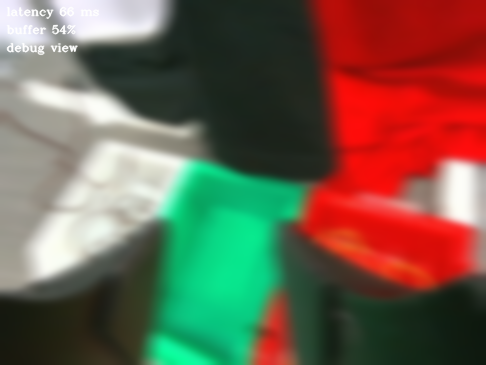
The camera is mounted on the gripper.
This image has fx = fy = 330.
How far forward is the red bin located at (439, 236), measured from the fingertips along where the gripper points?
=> Approx. 0.044 meters.
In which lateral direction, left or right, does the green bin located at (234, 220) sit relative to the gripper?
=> Right.
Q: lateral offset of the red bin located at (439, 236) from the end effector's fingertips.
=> Right 0.162 meters.
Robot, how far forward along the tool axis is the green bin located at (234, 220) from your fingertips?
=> Approx. 0.125 meters.
